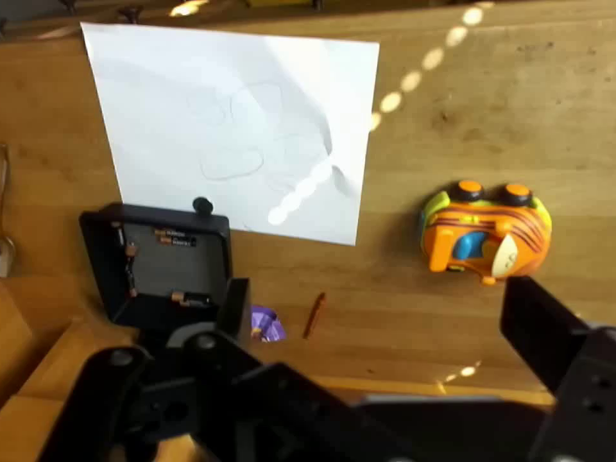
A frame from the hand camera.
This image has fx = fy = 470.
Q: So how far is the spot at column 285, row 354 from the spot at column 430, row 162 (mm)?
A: about 359 mm
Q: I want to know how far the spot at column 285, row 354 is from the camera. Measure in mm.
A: about 681 mm
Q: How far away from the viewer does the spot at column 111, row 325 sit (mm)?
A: about 697 mm
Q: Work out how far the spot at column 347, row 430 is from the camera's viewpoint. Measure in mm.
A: about 78 mm
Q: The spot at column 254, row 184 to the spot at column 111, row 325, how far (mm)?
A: about 355 mm
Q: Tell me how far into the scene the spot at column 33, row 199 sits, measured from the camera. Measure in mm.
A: about 575 mm
